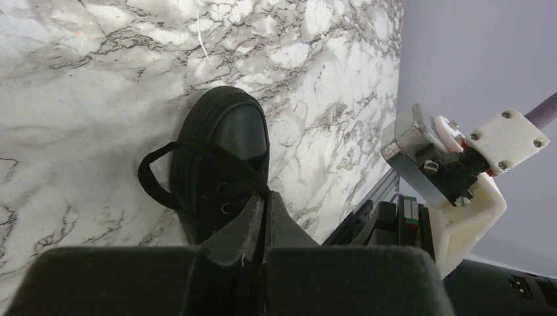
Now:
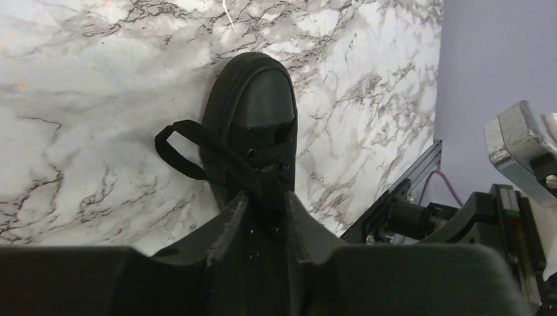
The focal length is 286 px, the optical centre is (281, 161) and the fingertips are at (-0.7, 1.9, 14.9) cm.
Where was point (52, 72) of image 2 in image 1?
[11, 106]
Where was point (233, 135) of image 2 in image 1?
[205, 169]
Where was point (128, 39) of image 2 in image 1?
[99, 71]
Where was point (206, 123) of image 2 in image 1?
[177, 157]
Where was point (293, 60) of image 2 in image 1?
[265, 90]
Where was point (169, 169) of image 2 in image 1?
[137, 203]
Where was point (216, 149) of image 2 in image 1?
[187, 183]
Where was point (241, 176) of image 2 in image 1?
[212, 209]
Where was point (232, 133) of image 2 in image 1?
[204, 167]
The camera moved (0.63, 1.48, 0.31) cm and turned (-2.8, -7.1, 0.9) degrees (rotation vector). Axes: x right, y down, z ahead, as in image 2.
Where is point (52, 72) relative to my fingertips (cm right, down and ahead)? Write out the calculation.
In image 1: (11, 106)
Lens distortion: small
With the camera's turn undone = (11, 106) rotated by (2.8, 7.1, -0.9) degrees = (68, 101)
Shift in y = 101 − 72 = 29 px
Pixels from centre = 101 − 161 = -60 px
Depth = (focal length × move down − pixels from centre × move ahead) ÷ shift = (286 × 1.48 − (-60) × 0.31) ÷ 29 = (423.28 − (-18.6)) ÷ 29 = 441.88 ÷ 29 = 15.2 cm
Right of the camera ≈ -12.4 cm
Down from the camera ≈ -4.8 cm
From the fingertips = (right, down, depth) − fingertips = (-12.4, -4.8, 15.2) − (-0.7, 1.9, 14.9) = (-11.7, -6.7, 0.3) cm
Would closing now pinch that exact spot? no
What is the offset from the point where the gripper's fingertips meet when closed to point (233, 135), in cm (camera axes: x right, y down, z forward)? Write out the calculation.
In image 1: (205, 169)
Lens distortion: small
With the camera's turn undone = (205, 169) rotated by (2.8, 7.1, -0.9) degrees = (242, 156)
Shift in y = 156 − 135 = 21 px
Pixels from centre = 156 − 161 = -5 px
Depth = (focal length × move down − pixels from centre × move ahead) ÷ shift = (286 × 1.48 − (-5) × 0.31) ÷ 21 = (423.28 − (-1.55)) ÷ 21 = 424.83 ÷ 21 = 20.2 cm
Right of the camera = (x − centre x) × depth ÷ focal length = (233 − 281) × 20.2 ÷ 286 = -3.4 cm
Down from the camera = (y − centre y) × depth ÷ focal length = (135 − 161) × 20.2 ÷ 286 = -1.8 cm
From the fingertips = (right, down, depth) − fingertips = (-3.4, -1.8, 20.2) − (-0.7, 1.9, 14.9) = (-2.7, -3.7, 5.3) cm
Would closing now pinch that exact spot? no
